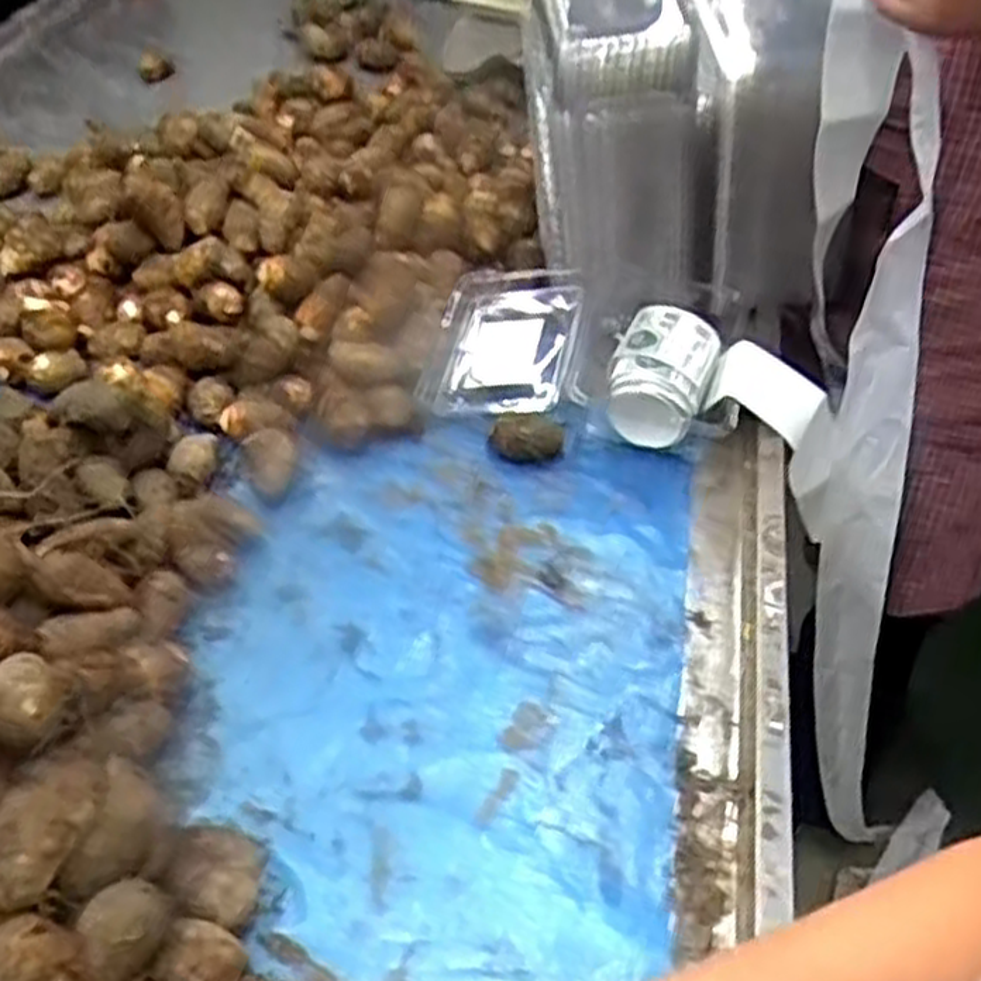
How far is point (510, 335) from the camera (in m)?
0.88
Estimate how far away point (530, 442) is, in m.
0.82
